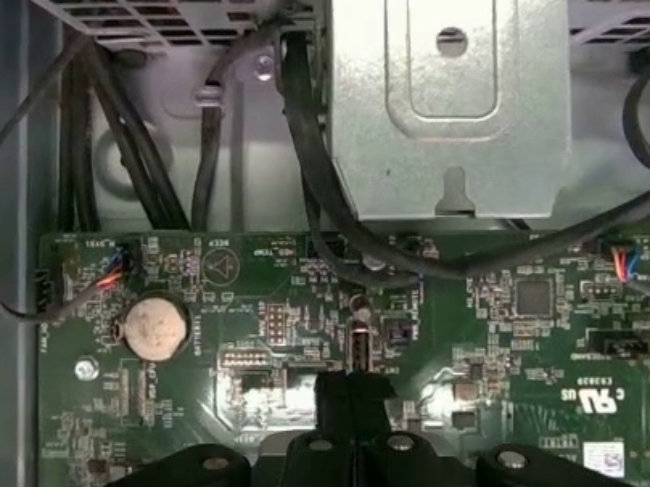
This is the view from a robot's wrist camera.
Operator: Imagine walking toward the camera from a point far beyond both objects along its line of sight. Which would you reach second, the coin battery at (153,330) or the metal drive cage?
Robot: the metal drive cage
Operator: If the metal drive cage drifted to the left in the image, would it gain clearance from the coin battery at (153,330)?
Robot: no
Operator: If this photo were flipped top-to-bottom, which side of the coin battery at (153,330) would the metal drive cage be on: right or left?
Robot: right
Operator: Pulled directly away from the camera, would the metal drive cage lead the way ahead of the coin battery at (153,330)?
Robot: no
